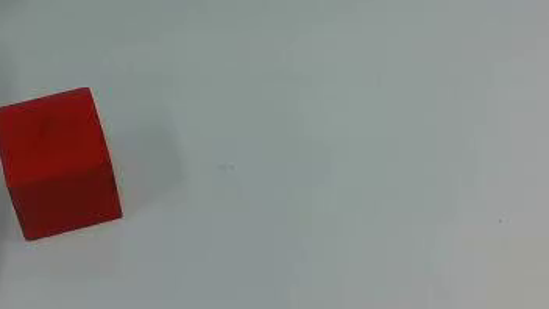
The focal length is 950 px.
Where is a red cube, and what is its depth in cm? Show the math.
Location: (50, 136)
Endpoints: (40, 99), (72, 228)
Size in pixels = √((72 - 40)² + (228 - 99)²) = 133 px
Real size ≈ 6.4 cm
Depth = focal length × real size / size in pixels = 950 × 6.4 / 133 = 45.7 cm
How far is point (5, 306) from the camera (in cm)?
44.3
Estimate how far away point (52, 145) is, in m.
0.441
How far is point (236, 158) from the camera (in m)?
0.491
